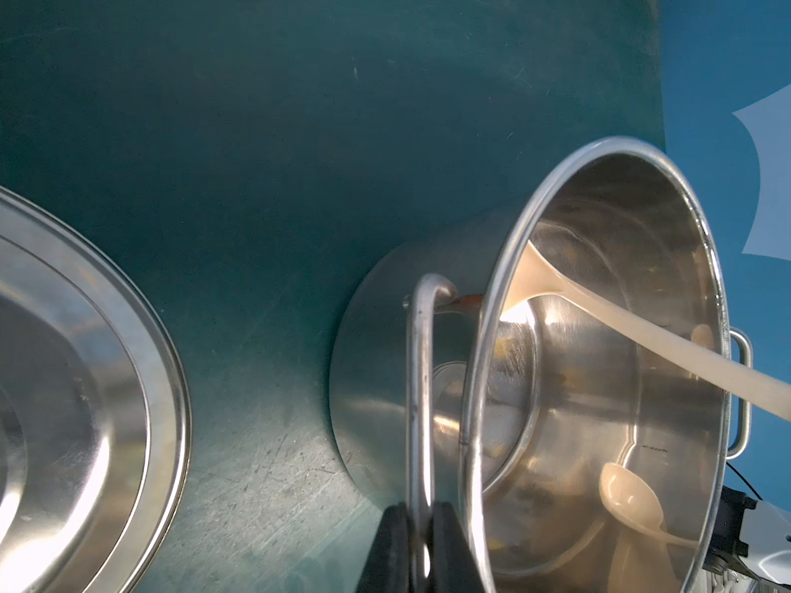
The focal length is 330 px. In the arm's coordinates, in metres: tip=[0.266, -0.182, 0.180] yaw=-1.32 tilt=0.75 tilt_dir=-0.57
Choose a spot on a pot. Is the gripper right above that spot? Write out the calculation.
Pot: pixel (553, 400)
Spot straight below the gripper: (292, 387)
Offset right in the image: about 0.258 m
Offset up in the image: about -0.038 m
Image right, in the arm's axes = (cos(yaw), sin(yaw)) = (cos(-1.32), sin(-1.32)) = (0.248, -0.969)
Image up, in the arm's axes = (-sin(yaw), cos(yaw)) = (0.969, 0.248)
Move = offset right * image right + offset up * image up = 0.258 * (0.248, -0.969) + (-0.038) * (0.969, 0.248) = (0.027, -0.259) m
Target = tip + move = (0.266, -0.182) + (0.027, -0.259) = (0.293, -0.441) m
Distance to move = sqrt(0.027^2 + (-0.259)^2) = 0.260 m
Lined up (within 0.02 m)? 0.260 >= 0.02, so no
